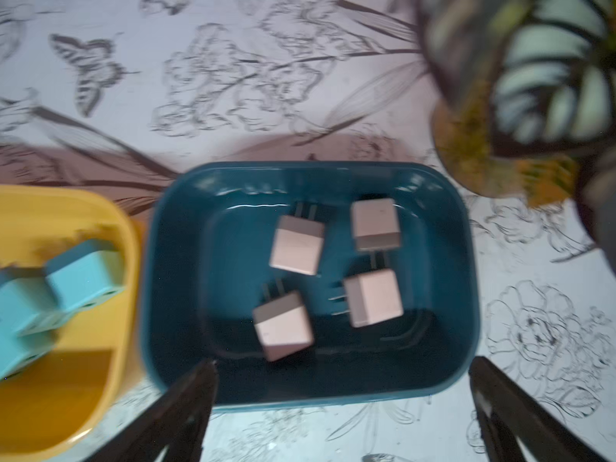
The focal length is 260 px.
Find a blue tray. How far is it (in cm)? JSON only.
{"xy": [407, 357], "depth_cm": 23.8}
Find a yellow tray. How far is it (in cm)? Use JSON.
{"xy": [39, 409], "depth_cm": 20.5}
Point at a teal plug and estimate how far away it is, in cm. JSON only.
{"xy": [86, 272], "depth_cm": 21.4}
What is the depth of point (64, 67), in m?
0.27
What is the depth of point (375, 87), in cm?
29.8
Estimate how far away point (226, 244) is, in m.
0.26
